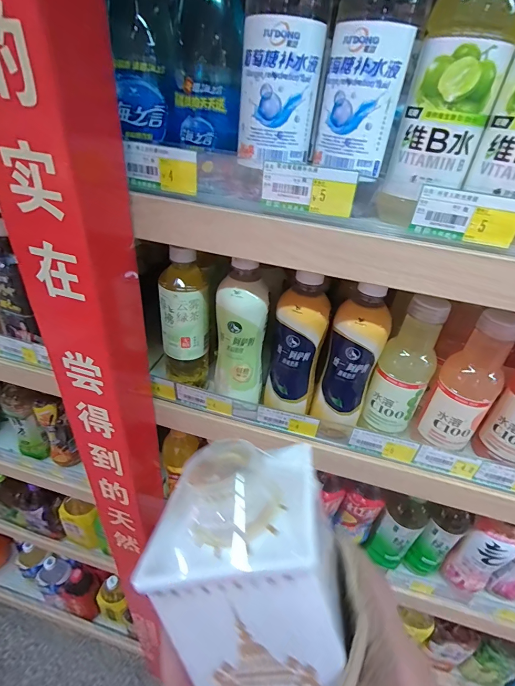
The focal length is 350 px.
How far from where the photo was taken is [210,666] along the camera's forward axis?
15.3 cm

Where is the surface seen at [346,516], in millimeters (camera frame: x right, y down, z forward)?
(150, 293, 601)

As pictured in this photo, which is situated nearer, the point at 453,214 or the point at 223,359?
the point at 453,214

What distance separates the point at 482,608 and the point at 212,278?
0.697m

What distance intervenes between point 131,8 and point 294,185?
0.666 ft

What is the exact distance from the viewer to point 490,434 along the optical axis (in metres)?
0.446

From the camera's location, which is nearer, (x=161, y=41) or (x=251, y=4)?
(x=251, y=4)

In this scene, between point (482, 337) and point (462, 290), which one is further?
point (482, 337)

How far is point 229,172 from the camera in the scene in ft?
1.131

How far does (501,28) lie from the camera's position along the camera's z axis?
0.833ft

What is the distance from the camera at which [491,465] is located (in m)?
0.417

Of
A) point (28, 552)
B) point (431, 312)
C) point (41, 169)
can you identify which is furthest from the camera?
point (28, 552)

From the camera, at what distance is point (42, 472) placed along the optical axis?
2.463 ft

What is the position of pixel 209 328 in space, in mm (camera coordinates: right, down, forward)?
(-63, -19, 463)

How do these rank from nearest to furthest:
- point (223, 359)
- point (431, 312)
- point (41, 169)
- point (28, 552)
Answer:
1. point (41, 169)
2. point (431, 312)
3. point (223, 359)
4. point (28, 552)

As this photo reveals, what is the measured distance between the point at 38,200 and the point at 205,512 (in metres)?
0.267

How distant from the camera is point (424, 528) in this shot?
1.838 ft

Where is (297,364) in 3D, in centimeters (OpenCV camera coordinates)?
(4.7, 2.6, 42.4)

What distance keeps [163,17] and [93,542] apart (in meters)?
1.046

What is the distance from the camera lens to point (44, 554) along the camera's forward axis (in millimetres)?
1108

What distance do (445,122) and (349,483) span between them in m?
0.481

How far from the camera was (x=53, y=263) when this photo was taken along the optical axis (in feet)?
0.995

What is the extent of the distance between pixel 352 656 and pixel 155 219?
0.343 m
